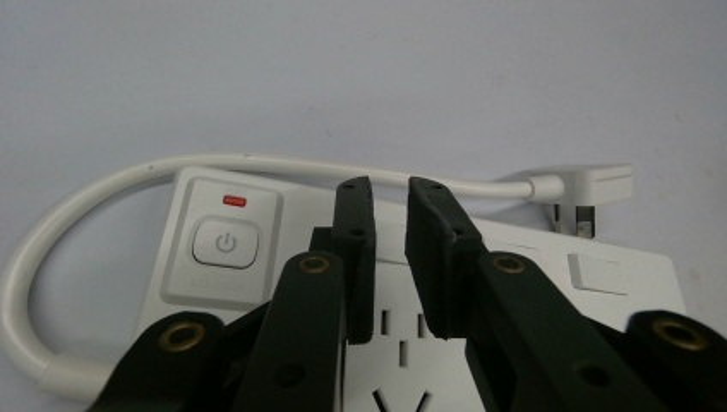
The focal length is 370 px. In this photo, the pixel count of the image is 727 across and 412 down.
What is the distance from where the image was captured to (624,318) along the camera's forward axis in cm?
14.9

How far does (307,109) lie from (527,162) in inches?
4.64

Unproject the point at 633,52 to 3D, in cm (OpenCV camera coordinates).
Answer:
(19.8, -11.3, 27.0)

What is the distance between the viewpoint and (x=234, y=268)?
109 mm

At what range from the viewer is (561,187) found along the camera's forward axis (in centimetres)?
16.5

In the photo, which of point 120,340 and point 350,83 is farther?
point 350,83

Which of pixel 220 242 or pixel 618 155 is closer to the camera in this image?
pixel 220 242

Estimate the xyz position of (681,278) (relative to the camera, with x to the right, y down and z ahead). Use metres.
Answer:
(0.175, 0.040, 0.203)

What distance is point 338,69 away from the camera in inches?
7.08

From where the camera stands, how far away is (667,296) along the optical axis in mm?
160

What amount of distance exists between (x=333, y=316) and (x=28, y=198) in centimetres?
12.4

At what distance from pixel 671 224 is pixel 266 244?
0.234 meters

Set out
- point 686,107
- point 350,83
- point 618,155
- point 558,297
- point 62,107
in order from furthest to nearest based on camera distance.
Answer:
1. point 686,107
2. point 618,155
3. point 350,83
4. point 62,107
5. point 558,297

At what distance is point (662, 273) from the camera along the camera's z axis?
164mm

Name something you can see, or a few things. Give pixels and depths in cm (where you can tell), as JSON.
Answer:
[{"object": "power button", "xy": [223, 241], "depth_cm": 11.0}, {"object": "plug", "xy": [590, 182], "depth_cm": 15.8}, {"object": "cable", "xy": [88, 193]}]

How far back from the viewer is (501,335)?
63 mm

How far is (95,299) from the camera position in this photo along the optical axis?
0.118m

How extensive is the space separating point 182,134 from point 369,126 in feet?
0.261
